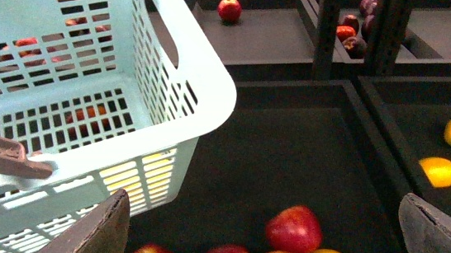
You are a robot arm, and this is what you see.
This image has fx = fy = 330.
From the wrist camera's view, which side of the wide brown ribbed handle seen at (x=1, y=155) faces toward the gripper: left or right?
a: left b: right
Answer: b: right
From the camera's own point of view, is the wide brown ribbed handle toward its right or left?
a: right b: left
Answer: b: left
